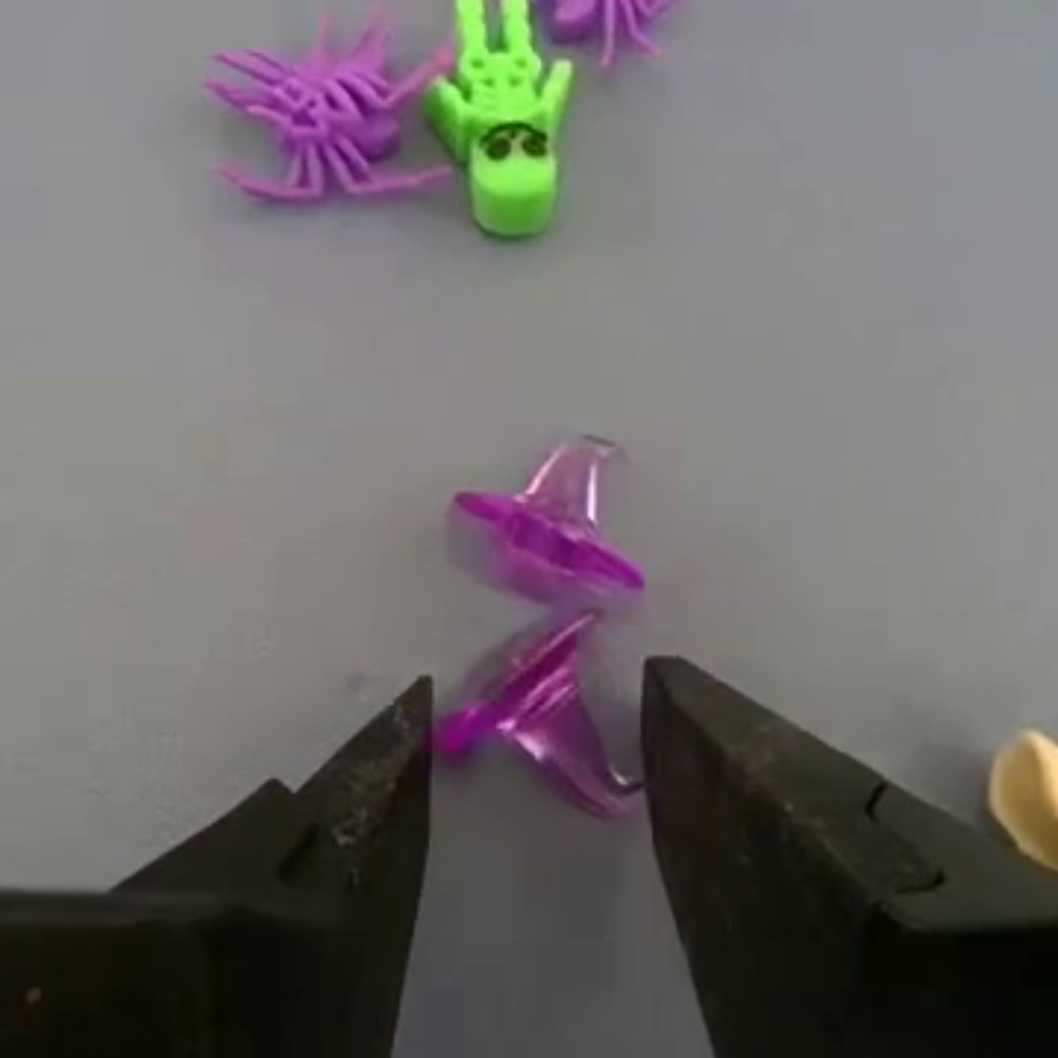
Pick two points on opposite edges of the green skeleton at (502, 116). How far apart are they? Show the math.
True span ≈ 1.9 cm
Endpoints: (426, 105), (560, 125)
Span in pixels = sqrt((560 - 426)^2 + (125 - 105)^2) = 135 px
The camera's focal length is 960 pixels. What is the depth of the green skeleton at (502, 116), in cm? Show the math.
Distance = focal length * true span / span in pixels = 960 * 1.9 / 135 = 13.5 cm
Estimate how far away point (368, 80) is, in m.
0.13
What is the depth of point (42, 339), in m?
0.12
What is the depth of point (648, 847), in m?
0.10
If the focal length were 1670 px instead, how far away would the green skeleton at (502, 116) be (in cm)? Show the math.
Distance = focal length * true span / span in pixels = 1670 * 1.9 / 135 = 23.5 cm
